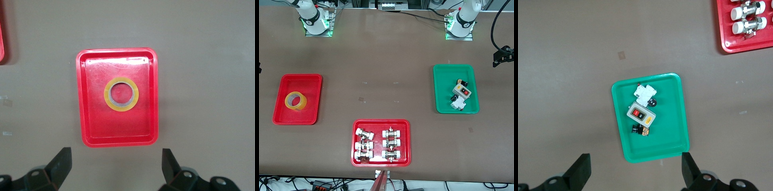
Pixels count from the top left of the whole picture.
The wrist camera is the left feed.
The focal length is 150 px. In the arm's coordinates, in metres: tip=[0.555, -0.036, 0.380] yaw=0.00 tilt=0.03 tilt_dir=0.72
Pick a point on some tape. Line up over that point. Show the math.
Tape: at (121, 108)
Where the gripper would land: (122, 102)
Gap right in the picture ≈ -0.002 m
Gap up in the picture ≈ -0.014 m
Picture right, in the arm's axes = (cos(yaw), sin(yaw)) = (cos(0.00), sin(0.00)) = (1.000, 0.000)
Picture up, in the arm's axes = (-sin(yaw), cos(yaw)) = (0.000, 1.000)
Move = gap right × picture right + gap up × picture up = -0.002 × (1.000, 0.000) + (-0.014) × (0.000, 1.000) = (-0.002, -0.014) m
Goal = tip + move = (0.555, -0.036) + (-0.002, -0.014) = (0.553, -0.050) m
Distance to move = √((-0.002)² + (-0.014)²) = 0.014 m
Already lined up (within 0.02 m)? 0.014 < 0.02, so yes
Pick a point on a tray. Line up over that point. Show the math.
Tray: at (95, 127)
Where the gripper would land: (122, 102)
Gap right in the picture ≈ -0.097 m
Gap up in the picture ≈ -0.091 m
Picture right, in the arm's axes = (cos(yaw), sin(yaw)) = (cos(0.00), sin(0.00)) = (1.000, 0.000)
Picture up, in the arm's axes = (-sin(yaw), cos(yaw)) = (0.000, 1.000)
Move = gap right × picture right + gap up × picture up = -0.097 × (1.000, 0.000) + (-0.091) × (0.000, 1.000) = (-0.097, -0.091) m
Goal = tip + move = (0.555, -0.036) + (-0.097, -0.091) = (0.458, -0.127) m
Distance to move = √((-0.097)² + (-0.091)²) = 0.133 m
Already lined up (within 0.02 m)? 0.133 ≥ 0.02, so no
